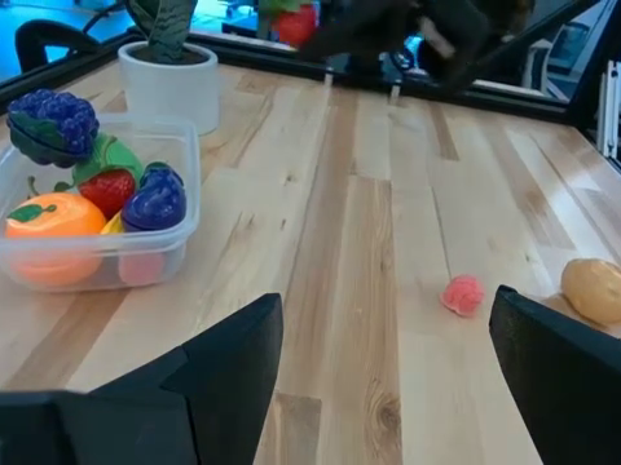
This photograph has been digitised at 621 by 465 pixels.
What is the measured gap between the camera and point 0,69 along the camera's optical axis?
2.63m

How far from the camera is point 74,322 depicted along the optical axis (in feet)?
0.84

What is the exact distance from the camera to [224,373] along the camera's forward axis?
7.0 centimetres

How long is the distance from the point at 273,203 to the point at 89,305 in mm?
168

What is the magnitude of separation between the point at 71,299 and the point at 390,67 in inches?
23.39

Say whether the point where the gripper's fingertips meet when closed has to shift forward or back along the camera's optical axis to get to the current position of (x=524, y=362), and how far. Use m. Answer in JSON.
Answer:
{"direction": "back", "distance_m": 0.023}

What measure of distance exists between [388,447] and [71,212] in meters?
0.22

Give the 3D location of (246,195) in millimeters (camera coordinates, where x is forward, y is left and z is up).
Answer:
(385, 57, 33)

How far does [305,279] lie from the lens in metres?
0.30

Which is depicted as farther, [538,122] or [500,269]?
[538,122]

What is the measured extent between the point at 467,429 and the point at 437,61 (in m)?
0.24

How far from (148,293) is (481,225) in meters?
0.29

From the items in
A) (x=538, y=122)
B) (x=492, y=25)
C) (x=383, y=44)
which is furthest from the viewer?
(x=538, y=122)

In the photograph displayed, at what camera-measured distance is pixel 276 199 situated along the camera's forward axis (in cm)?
38.4

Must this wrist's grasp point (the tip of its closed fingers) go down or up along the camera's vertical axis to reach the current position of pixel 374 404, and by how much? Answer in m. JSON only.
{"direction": "down", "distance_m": 0.076}

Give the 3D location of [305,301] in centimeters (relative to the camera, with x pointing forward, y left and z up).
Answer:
(28.9, 0.2, -4.7)

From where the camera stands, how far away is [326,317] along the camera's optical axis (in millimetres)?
279

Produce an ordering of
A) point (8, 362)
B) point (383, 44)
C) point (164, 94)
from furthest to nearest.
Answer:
point (164, 94) → point (383, 44) → point (8, 362)

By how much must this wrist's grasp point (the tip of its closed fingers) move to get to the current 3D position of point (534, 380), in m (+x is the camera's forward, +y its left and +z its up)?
(-0.027, -0.026, -0.010)

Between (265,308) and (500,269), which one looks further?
(500,269)

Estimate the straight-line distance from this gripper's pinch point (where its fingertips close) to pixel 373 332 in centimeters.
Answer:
17.2

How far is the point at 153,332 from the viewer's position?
0.837ft

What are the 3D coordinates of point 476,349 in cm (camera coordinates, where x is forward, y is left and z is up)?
(26.8, -11.0, -7.8)

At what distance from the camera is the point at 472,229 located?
0.38m

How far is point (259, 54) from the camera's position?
68.1 centimetres

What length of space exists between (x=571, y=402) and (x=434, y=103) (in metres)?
0.65

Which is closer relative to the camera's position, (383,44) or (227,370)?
(227,370)
